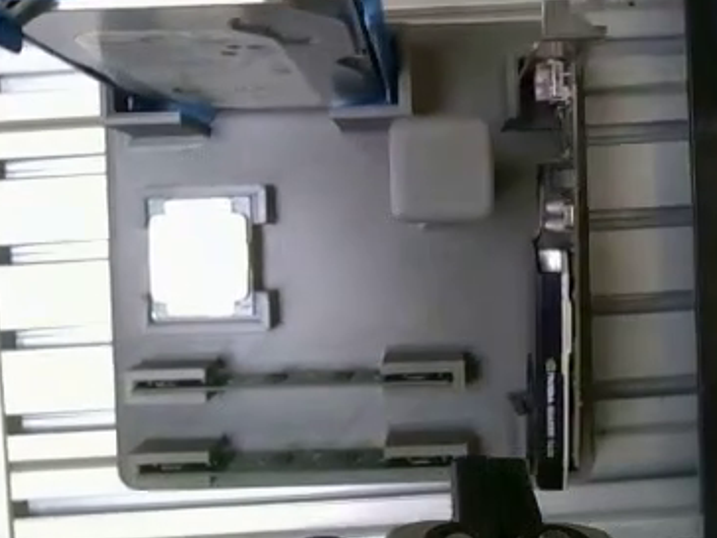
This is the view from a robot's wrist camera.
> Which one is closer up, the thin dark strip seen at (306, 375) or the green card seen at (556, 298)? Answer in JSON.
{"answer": "green card"}
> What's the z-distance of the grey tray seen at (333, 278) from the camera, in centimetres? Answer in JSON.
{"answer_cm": 35.3}
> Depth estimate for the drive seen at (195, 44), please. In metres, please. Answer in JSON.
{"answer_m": 0.245}
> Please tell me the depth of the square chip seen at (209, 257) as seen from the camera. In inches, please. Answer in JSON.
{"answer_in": 13.6}
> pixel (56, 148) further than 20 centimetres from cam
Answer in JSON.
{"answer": true}
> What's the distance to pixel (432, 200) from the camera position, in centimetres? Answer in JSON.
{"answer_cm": 21.2}
